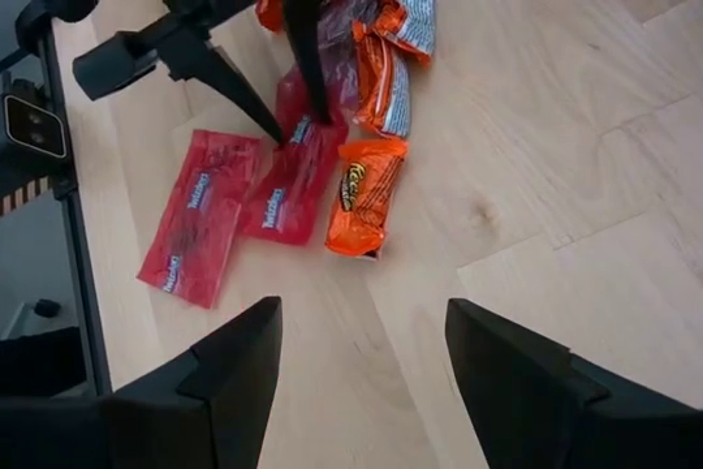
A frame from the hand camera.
Would the claim 'the red candy packet @ 186,258 sits to the left of the orange packet @ 371,156 from the camera's view' be a mistake? no
If the column index for the orange packet @ 371,156 were accidentally copied from the red candy packet @ 186,258, would it be too small or too large, with columns numbered left to right? too small
